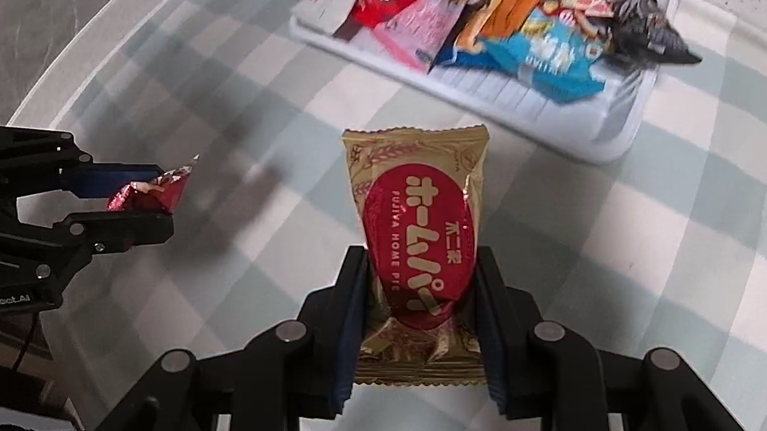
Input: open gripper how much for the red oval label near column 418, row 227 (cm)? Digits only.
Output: 2.8
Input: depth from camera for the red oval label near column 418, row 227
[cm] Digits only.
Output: 10.4
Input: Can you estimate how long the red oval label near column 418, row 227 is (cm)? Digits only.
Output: 4.5
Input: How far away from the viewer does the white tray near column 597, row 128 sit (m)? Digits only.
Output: 0.221
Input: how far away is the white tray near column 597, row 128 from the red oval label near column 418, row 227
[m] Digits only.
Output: 0.164
